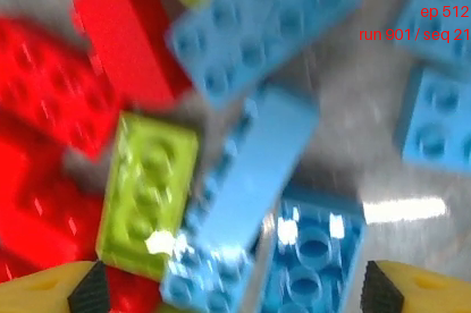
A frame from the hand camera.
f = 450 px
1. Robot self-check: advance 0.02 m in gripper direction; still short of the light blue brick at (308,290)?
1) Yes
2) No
1) Yes
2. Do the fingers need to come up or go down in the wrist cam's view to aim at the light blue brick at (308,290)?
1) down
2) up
1) down
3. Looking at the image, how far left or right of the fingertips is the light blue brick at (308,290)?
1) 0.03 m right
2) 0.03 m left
1) 0.03 m right
